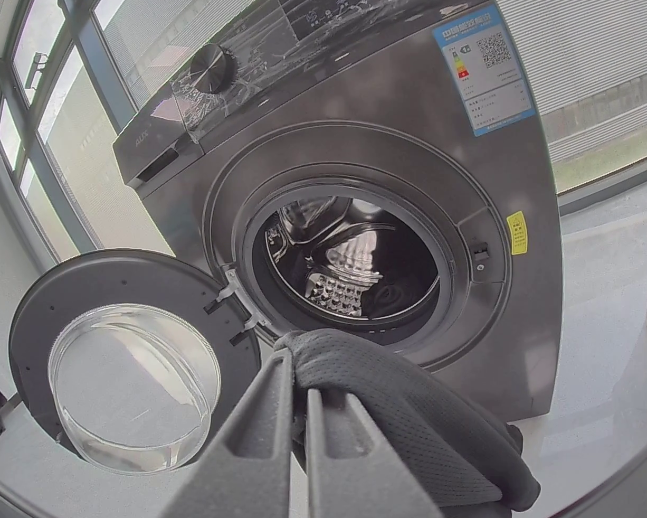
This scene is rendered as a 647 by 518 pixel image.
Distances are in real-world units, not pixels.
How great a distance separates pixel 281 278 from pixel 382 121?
0.362m

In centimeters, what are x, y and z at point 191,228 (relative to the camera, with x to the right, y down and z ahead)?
(-22.1, -4.6, 42.8)

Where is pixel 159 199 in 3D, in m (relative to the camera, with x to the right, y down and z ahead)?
(-0.281, -0.094, 0.412)

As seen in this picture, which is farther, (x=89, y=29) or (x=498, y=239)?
(x=89, y=29)

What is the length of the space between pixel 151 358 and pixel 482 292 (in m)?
0.470

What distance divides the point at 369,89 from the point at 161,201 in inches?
14.81

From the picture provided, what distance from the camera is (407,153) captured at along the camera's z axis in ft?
0.886

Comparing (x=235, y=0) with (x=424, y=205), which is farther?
(x=235, y=0)

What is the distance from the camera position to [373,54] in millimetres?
214

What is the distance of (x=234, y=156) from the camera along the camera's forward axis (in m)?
0.323

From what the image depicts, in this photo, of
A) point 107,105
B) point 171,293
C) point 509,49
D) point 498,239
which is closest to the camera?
point 509,49

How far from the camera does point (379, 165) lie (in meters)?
0.289

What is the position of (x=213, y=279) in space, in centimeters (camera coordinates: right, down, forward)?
(-19.6, 4.0, 47.6)

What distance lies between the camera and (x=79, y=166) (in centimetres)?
151.4

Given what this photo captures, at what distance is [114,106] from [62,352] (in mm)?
1372

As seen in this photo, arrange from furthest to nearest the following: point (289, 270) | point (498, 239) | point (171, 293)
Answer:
point (289, 270)
point (171, 293)
point (498, 239)

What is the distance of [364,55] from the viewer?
21.7 cm

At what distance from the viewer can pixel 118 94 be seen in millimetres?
1053

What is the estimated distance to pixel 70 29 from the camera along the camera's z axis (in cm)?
78.9

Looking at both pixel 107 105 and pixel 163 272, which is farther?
pixel 107 105

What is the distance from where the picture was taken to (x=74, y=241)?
1897 millimetres

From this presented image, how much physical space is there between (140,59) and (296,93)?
1452 mm

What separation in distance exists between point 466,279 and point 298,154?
265 mm
